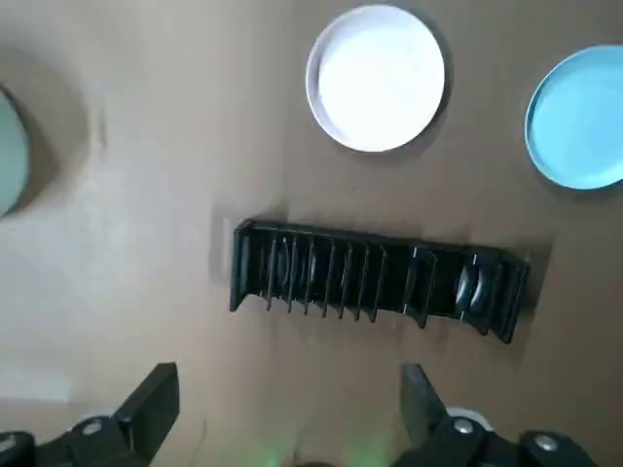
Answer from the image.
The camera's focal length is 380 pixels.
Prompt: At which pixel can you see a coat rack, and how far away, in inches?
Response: not visible

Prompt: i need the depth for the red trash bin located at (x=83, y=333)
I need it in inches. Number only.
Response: not found

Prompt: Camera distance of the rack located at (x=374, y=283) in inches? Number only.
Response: 22.1

